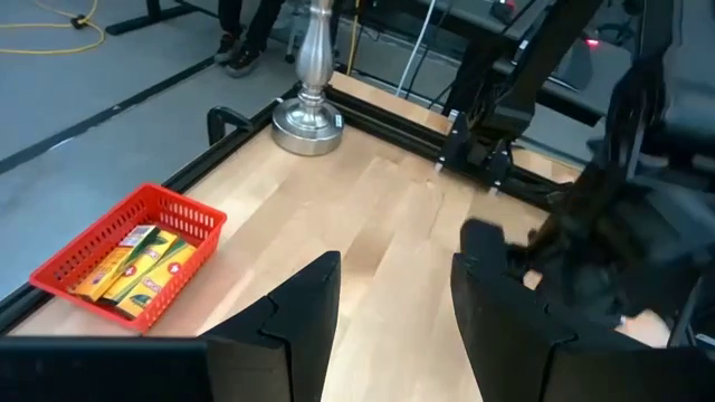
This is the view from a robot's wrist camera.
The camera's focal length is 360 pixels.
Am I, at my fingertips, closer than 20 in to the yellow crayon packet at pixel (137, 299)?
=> yes
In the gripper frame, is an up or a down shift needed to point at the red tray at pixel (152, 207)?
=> down
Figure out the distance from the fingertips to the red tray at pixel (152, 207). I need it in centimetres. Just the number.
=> 43
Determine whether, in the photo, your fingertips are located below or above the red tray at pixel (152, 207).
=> below
